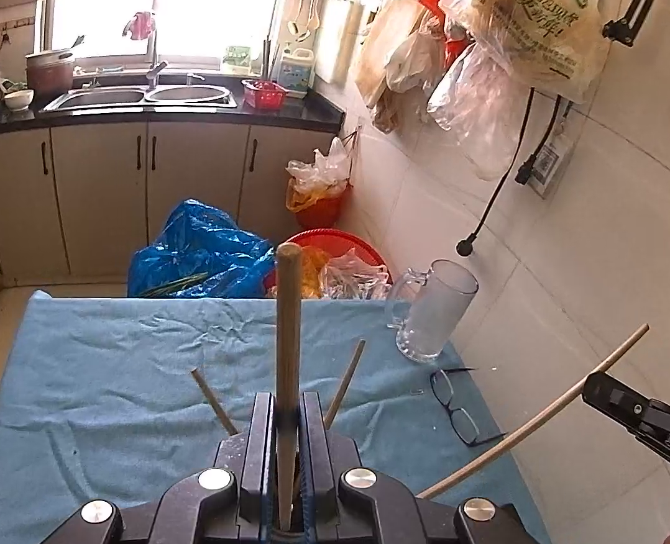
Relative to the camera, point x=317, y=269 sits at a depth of 1.01 meters.
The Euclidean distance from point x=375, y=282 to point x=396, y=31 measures 0.67 meters.
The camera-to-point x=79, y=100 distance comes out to 1.16 meters.
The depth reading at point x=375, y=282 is 0.97 meters.
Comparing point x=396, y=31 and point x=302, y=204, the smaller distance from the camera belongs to point x=396, y=31.
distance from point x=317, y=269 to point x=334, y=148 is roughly 0.42 meters
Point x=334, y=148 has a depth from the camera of 1.17 meters.
